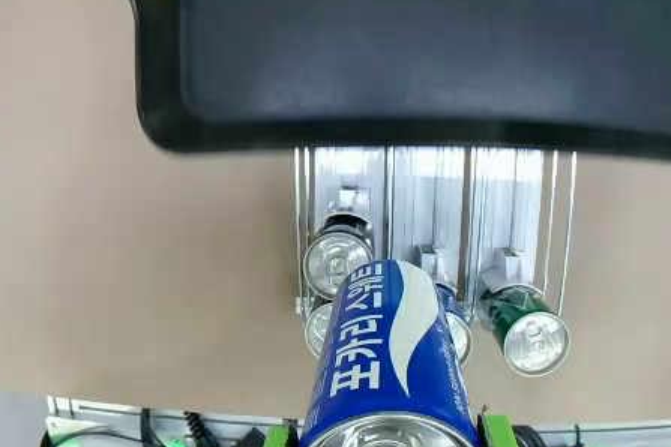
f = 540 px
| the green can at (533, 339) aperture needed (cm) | 4.9 |
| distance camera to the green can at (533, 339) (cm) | 39.0 |
